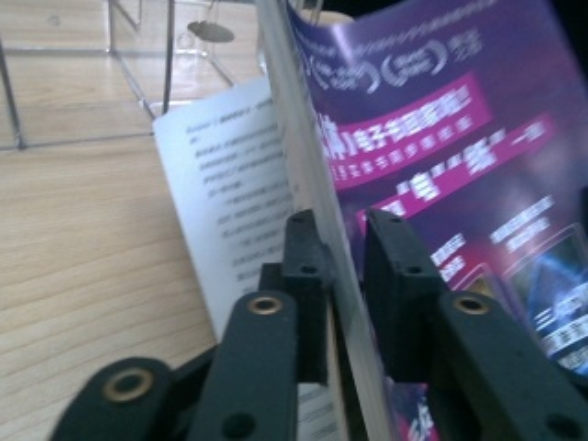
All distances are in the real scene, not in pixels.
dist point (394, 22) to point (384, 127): 0.049 metres
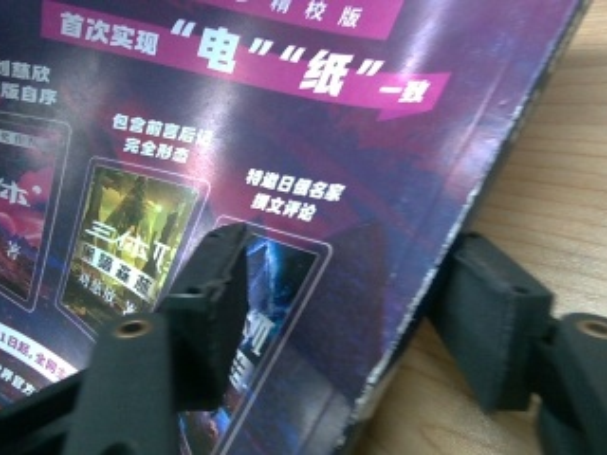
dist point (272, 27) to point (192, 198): 0.063 metres
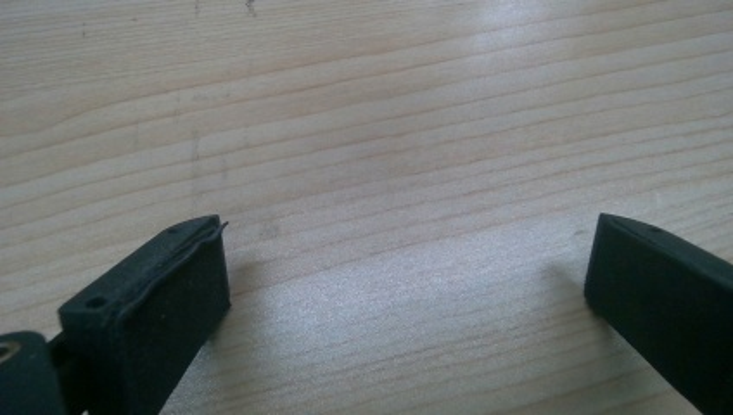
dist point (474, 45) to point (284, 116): 0.076 metres
